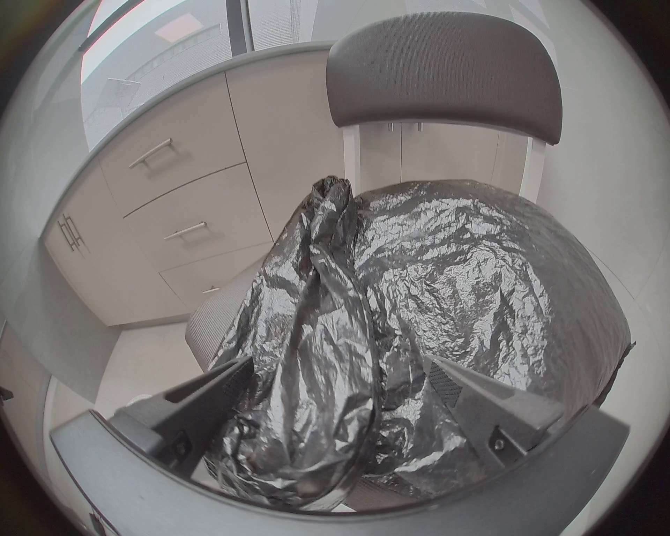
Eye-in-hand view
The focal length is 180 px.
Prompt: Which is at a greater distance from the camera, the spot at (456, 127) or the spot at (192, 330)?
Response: the spot at (456, 127)

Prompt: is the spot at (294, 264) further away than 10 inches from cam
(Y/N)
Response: N

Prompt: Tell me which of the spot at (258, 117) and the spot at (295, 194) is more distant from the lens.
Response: the spot at (295, 194)

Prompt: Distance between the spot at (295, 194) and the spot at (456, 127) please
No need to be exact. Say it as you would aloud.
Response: nineteen inches

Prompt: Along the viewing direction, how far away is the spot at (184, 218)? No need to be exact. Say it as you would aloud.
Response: fifteen inches

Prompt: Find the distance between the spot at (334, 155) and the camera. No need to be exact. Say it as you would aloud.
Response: fifteen inches

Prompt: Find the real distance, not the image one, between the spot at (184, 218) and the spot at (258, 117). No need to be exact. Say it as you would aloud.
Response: thirteen inches

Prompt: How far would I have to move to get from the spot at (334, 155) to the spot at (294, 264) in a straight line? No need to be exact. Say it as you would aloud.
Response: thirteen inches

